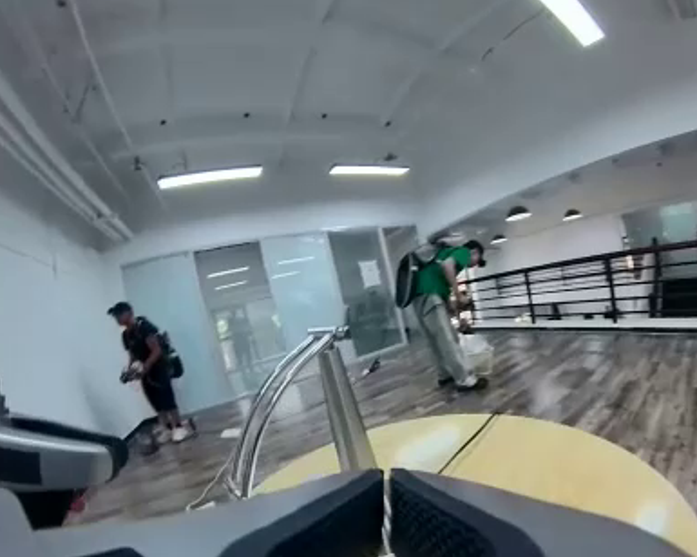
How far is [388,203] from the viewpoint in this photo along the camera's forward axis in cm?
543.5

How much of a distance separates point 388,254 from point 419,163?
196.0 centimetres

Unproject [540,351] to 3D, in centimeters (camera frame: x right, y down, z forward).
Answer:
(218.7, 76.8, 257.8)

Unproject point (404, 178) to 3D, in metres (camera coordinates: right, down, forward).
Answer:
(1.132, -2.128, 5.636)

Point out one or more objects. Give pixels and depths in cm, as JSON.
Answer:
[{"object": "lamp", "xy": [346, 411], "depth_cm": 23.4}]

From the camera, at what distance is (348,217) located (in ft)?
16.79

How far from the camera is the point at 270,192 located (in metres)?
4.75

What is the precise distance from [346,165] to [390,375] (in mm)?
2915

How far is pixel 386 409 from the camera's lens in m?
2.22

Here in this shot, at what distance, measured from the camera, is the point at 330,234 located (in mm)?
4958

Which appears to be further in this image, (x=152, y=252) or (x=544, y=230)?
(x=544, y=230)

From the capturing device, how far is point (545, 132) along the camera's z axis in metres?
3.01

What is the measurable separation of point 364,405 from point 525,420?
7.522 feet

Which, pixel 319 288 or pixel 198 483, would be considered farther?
pixel 319 288

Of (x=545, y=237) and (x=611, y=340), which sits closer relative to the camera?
(x=611, y=340)

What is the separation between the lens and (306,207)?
4.91 metres

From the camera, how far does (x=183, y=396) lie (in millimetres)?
3672

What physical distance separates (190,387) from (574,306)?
251.94 inches
